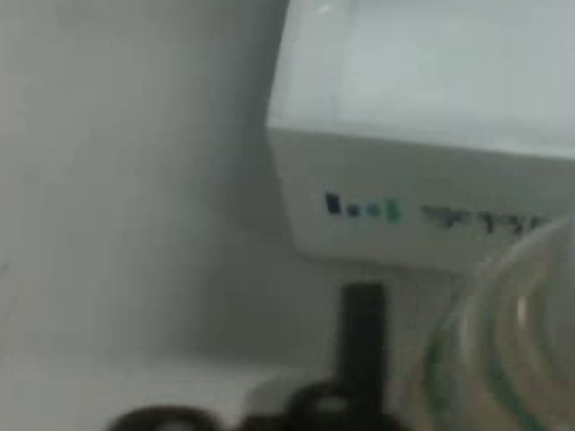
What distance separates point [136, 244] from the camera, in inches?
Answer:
13in
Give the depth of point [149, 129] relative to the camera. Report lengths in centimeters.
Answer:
35cm
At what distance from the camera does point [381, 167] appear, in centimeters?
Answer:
27cm
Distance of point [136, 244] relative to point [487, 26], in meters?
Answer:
0.11m
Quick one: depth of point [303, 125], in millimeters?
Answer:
264mm
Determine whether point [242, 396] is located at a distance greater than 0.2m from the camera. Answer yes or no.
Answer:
yes
